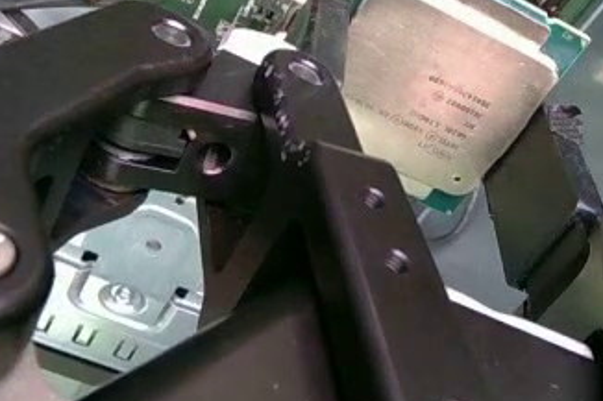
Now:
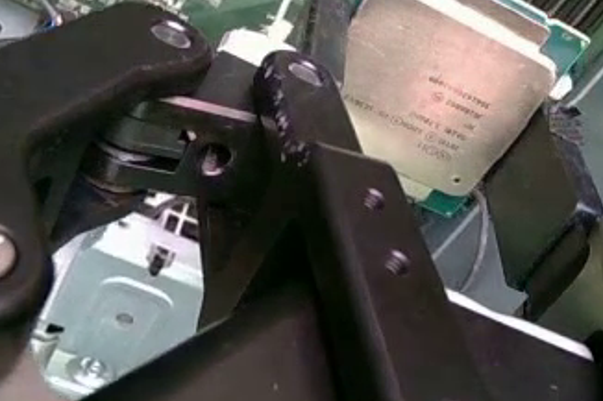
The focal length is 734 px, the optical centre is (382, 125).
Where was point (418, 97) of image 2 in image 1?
moved
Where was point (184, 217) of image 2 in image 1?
hidden
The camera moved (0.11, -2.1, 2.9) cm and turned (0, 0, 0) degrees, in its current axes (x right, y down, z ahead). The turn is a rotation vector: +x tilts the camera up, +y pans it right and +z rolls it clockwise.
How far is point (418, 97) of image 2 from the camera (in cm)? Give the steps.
Match in image 1: it moved, so can't triangulate
Estimated depth ≈ 14.7 cm
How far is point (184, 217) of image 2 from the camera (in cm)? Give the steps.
Match in image 1: hidden, so can't triangulate
Estimated depth ≈ 26.3 cm
